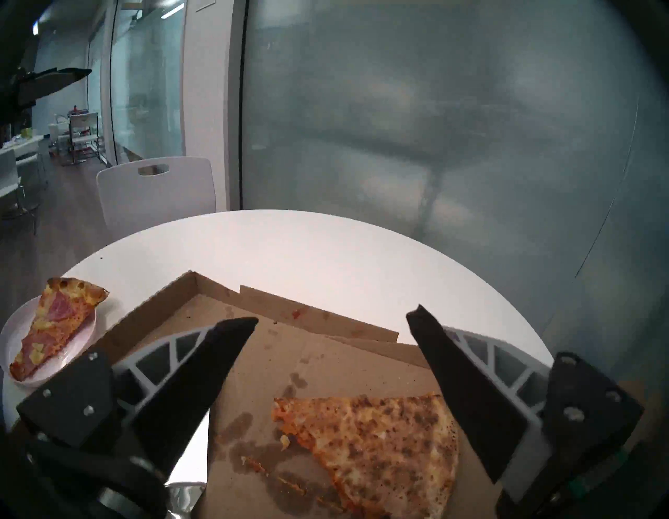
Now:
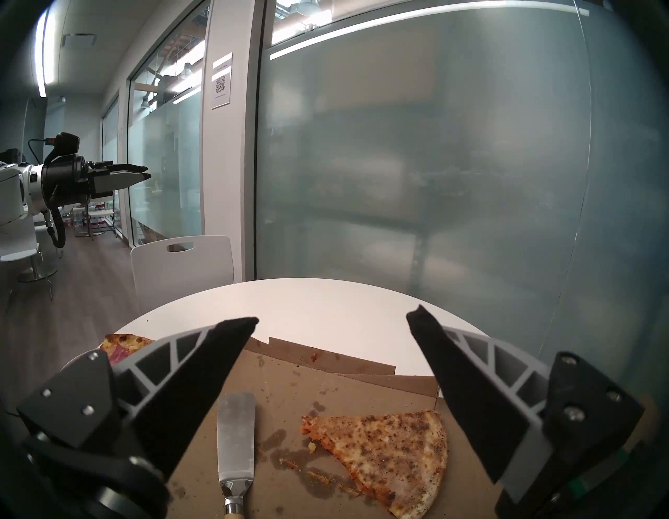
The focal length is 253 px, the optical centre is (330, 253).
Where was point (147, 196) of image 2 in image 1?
[130, 119]
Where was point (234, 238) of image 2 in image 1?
[216, 162]
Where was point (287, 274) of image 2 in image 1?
[275, 206]
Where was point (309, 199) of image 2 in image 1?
[304, 117]
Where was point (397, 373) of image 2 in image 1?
[400, 340]
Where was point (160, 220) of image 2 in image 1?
[144, 144]
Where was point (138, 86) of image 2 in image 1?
[127, 6]
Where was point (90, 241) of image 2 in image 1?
[75, 170]
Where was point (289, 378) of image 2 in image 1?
[263, 339]
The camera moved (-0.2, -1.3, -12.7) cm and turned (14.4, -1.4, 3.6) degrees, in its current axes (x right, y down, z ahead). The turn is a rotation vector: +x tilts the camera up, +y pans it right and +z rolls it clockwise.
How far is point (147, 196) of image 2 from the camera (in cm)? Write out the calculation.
Match in image 1: (130, 119)
Lens distortion: too large to triangulate
Estimated depth ≈ 280.7 cm
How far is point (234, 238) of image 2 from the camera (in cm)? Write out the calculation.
Match in image 1: (216, 162)
Lens distortion: small
Without the rotation = (216, 162) rotated by (-14.4, 1.4, -3.6) degrees = (226, 236)
Disparity in x = 226 - 234 = -8 px, too small to triangulate
Estimated depth ≈ 148.7 cm
